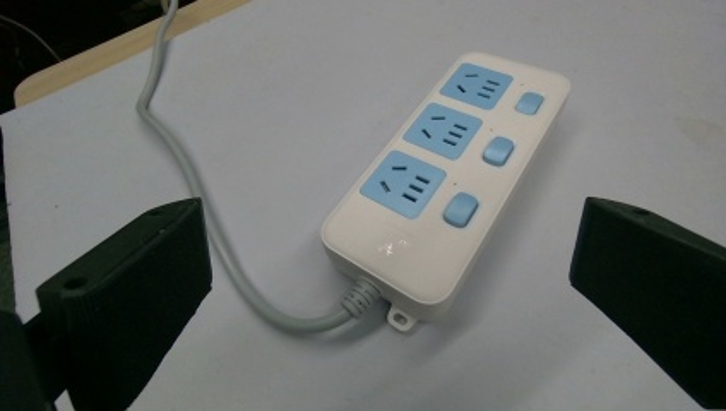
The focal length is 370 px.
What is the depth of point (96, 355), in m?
0.058
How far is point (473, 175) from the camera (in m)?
0.189
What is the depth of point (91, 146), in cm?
28.5
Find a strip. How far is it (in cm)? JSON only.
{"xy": [446, 180], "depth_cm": 18.9}
